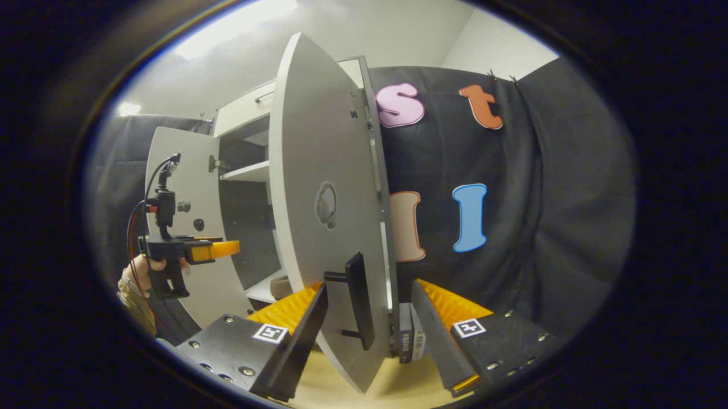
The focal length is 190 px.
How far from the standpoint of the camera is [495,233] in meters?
0.58

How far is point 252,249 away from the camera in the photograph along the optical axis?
57.8 centimetres

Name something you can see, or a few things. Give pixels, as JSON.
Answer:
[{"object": "black cloth wall", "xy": [540, 227]}, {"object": "light wooden floor", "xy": [341, 386]}]

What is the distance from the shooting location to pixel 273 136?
0.12m

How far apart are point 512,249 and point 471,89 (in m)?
0.82

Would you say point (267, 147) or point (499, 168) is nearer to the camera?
point (499, 168)

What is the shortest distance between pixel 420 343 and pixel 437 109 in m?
0.94

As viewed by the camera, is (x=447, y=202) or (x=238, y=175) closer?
(x=238, y=175)

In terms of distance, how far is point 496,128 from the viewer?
53.5 cm

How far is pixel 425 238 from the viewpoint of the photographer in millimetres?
625

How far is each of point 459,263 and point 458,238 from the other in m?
0.12

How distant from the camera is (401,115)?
588 mm

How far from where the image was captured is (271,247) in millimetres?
701

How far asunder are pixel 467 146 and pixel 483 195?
0.707ft

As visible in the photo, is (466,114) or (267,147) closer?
(466,114)

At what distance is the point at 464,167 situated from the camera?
57.5 cm

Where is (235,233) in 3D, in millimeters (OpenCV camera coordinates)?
(-438, 95, 497)

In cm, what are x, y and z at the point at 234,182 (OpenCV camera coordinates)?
(-45.6, -10.5, 51.4)
